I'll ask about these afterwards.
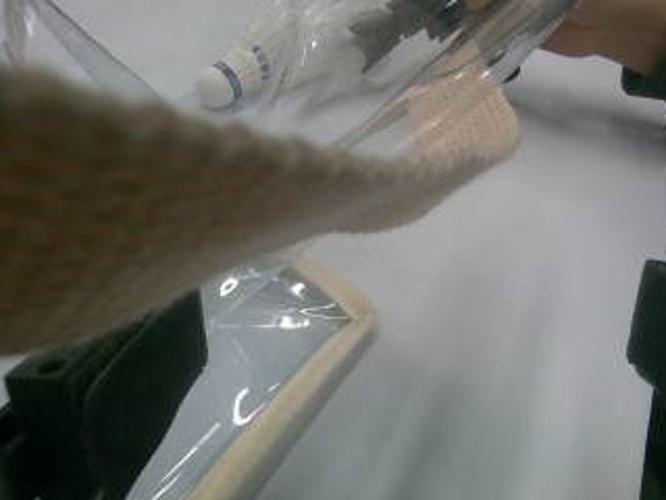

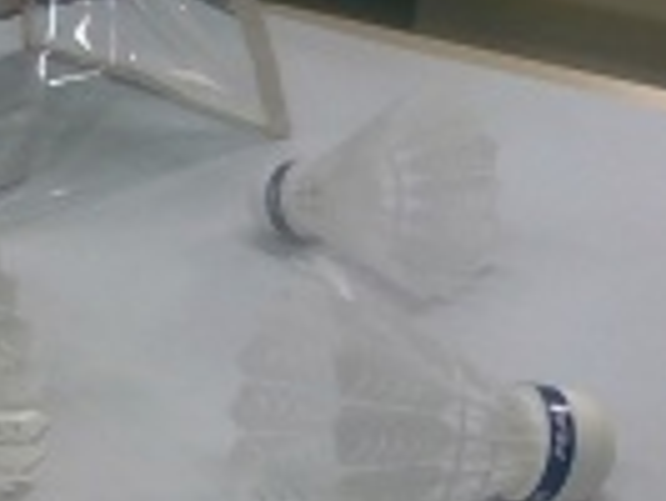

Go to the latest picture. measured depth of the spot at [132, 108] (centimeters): 50
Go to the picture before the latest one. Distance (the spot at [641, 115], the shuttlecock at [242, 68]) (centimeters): 35
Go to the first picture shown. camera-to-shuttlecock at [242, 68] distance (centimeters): 29
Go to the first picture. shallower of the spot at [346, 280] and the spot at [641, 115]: spot at [346, 280]
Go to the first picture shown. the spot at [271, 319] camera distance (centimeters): 17
